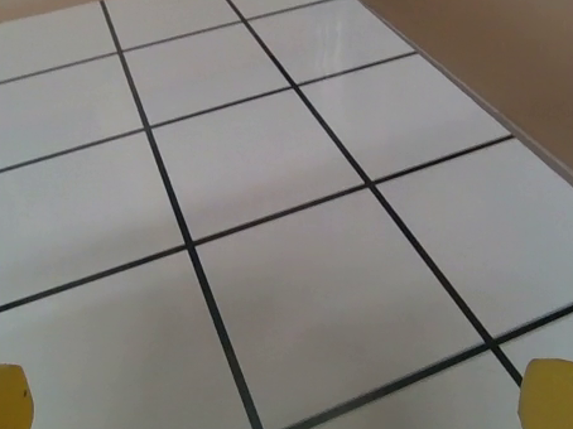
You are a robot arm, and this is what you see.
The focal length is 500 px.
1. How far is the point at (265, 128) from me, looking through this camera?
11.9 inches
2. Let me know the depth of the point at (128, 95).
13.0 inches
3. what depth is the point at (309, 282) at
9.0 inches
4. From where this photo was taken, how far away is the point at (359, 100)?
12.5 inches
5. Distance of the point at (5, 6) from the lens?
16.2 inches
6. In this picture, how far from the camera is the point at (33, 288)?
9.0 inches
